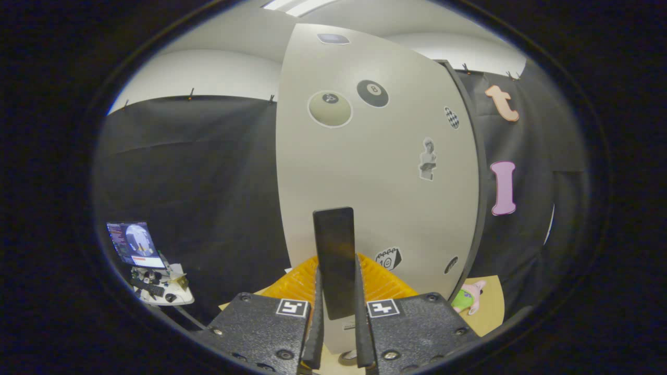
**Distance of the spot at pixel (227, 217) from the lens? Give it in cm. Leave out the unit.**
90.1

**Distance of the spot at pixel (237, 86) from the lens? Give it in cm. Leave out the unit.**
101.6

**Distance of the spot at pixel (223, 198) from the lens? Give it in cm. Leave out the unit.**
88.6

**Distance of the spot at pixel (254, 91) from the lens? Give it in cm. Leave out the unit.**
114.7

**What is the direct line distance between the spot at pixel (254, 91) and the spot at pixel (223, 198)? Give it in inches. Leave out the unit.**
45.1

